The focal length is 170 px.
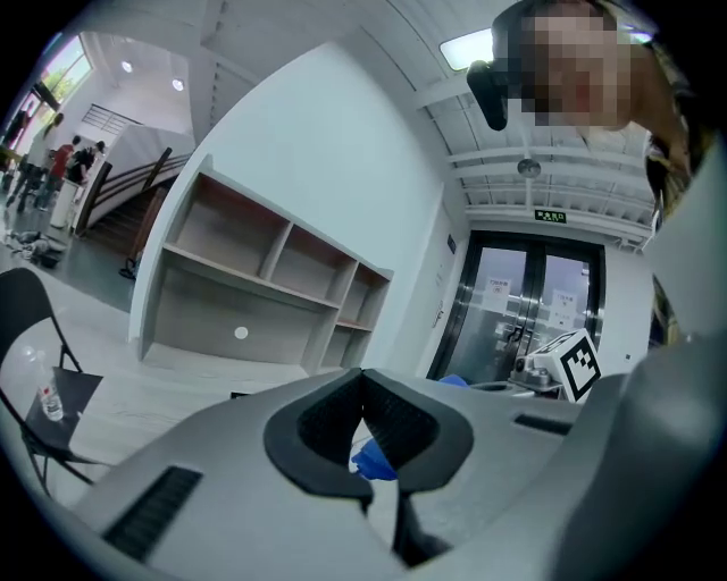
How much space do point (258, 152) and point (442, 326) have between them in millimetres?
2425

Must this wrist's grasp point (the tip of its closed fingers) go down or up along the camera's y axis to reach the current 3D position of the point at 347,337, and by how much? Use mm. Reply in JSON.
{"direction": "down", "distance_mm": 221}

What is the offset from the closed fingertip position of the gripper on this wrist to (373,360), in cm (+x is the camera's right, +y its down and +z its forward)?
(6.3, 46.2, 106.2)

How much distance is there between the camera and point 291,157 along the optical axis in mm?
547

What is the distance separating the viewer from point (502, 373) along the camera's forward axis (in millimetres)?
1681

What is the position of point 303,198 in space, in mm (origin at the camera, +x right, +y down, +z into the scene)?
(-240, -367, 628)

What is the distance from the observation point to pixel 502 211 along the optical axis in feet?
5.639

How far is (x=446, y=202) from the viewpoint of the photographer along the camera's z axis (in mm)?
1576

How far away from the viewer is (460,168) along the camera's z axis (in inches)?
59.26

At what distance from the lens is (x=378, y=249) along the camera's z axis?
98.4 centimetres

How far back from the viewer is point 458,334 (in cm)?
217.7

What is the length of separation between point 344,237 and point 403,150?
0.812m

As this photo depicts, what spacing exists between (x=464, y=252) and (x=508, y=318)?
42.89 inches

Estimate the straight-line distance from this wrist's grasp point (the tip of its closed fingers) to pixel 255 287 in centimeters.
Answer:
60.1

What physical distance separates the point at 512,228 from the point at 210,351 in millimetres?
3175

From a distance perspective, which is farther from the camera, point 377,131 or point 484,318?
point 484,318

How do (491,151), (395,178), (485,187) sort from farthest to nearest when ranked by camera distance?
1. (485,187)
2. (491,151)
3. (395,178)

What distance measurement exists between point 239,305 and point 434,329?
2.033 meters

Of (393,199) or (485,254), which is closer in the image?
(393,199)

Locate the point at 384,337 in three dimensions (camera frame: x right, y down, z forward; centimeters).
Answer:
(15.3, 35.5, 120.2)

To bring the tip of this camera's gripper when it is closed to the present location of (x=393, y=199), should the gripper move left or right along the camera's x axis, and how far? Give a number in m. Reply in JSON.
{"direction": "right", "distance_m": 0.181}

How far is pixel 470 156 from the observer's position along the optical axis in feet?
4.177

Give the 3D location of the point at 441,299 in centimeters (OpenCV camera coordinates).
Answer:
(94.1, 12.8, 196.0)

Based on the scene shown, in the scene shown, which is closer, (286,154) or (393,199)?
(286,154)

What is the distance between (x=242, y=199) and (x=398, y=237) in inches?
35.23

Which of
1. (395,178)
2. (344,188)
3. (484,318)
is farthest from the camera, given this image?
(484,318)

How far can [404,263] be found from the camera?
1.197 m
